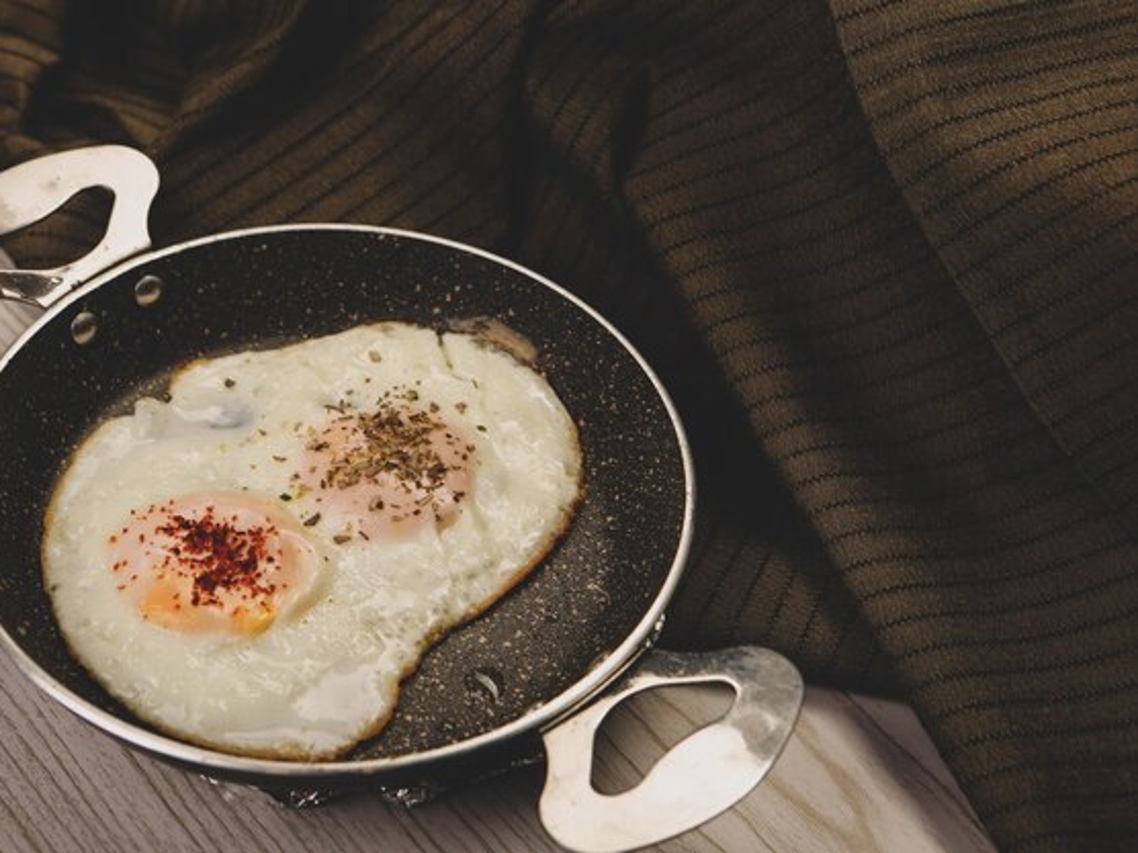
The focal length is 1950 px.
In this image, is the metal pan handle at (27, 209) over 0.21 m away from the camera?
Yes.

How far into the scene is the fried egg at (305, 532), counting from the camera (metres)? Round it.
About 0.45 m.

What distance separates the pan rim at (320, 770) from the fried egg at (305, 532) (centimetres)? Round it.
About 8 cm.

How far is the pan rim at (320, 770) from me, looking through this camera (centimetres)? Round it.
About 38 cm.

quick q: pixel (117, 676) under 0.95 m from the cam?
Yes.

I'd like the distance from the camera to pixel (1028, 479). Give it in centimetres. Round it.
About 46 cm.

